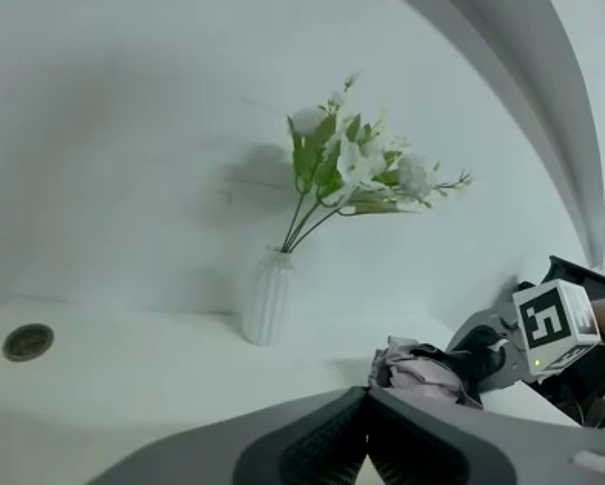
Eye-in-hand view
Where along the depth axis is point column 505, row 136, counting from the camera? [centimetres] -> 42.6
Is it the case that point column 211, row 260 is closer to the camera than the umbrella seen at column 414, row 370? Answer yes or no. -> no
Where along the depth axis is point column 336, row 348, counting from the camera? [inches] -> 12.3
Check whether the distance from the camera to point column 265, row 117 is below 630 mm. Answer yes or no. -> yes
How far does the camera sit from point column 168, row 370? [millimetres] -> 220
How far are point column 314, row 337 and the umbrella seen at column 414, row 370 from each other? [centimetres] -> 16.2
